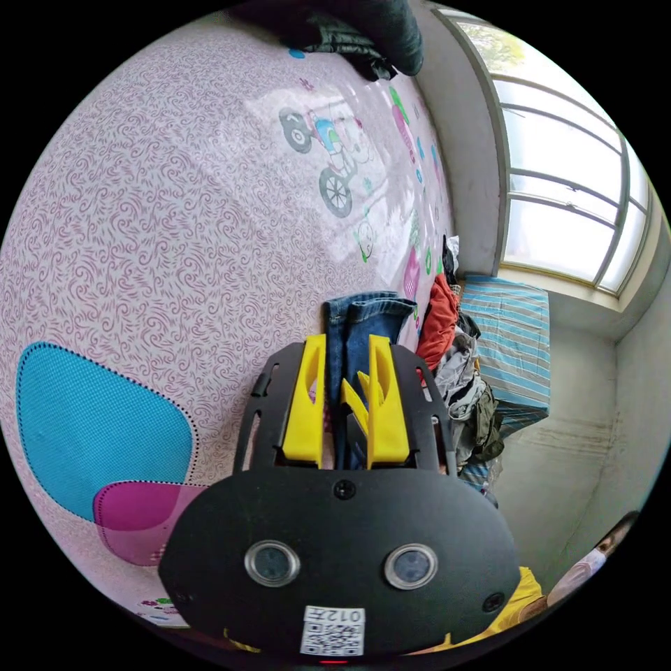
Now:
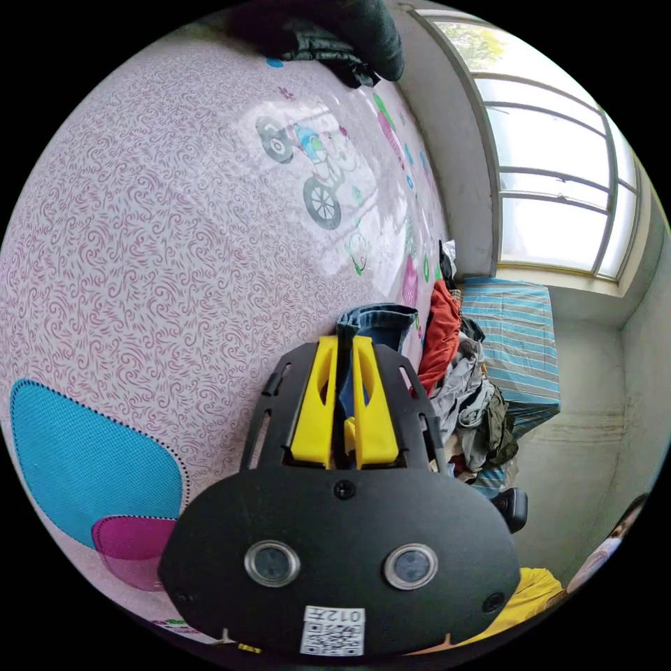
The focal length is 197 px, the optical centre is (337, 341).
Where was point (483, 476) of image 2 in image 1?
[467, 470]
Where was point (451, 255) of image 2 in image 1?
[454, 250]
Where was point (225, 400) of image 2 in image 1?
[239, 367]
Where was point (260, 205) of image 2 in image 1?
[280, 191]
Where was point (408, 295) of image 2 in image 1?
[409, 285]
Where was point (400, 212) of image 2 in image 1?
[407, 204]
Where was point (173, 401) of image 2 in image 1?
[193, 364]
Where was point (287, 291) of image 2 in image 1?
[300, 271]
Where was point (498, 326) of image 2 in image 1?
[494, 324]
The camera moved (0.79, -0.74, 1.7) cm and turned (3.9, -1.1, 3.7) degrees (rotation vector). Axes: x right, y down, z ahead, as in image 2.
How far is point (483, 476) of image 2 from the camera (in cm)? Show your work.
Match in image 1: (467, 470)
Lens distortion: too large to triangulate
Depth ≈ 99.1 cm
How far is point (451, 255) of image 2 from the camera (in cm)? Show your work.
Match in image 1: (454, 250)
Lens distortion: too large to triangulate
Depth ≈ 103.0 cm
